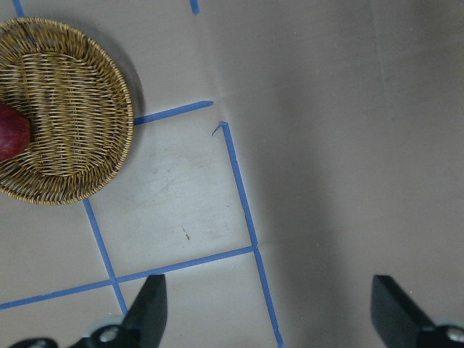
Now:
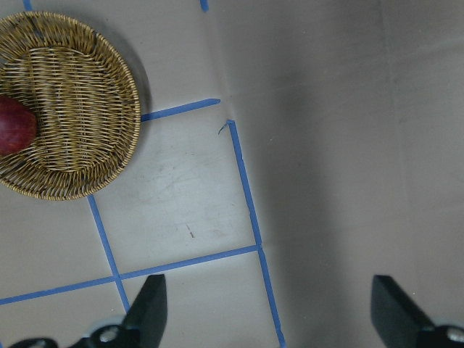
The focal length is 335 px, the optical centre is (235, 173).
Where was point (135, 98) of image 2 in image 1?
[128, 102]
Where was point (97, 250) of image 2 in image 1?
[93, 254]
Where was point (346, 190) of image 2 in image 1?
[341, 189]
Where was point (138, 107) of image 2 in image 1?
[130, 111]
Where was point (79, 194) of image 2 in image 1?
[74, 199]
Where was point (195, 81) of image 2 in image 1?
[187, 84]
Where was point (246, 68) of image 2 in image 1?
[238, 70]
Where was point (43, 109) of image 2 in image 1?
[37, 114]
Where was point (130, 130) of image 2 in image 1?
[124, 134]
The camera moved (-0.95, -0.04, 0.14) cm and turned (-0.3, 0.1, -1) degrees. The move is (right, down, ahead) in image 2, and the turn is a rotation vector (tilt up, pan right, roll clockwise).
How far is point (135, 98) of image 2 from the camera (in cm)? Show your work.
In image 1: (128, 102)
Lens distortion: small
Without the rotation = (128, 102) rotated by (0.3, -0.1, 1) degrees = (129, 98)
Shift in x = 129 - 135 = -6 px, too small to triangulate
Depth by eye: about 44.8 cm
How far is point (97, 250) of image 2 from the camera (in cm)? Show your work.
In image 1: (93, 254)
Lens distortion: small
Without the rotation = (93, 254) rotated by (0.3, -0.1, 1) degrees = (91, 250)
Shift in x = 91 - 97 = -6 px, too small to triangulate
Depth by eye: about 52.9 cm
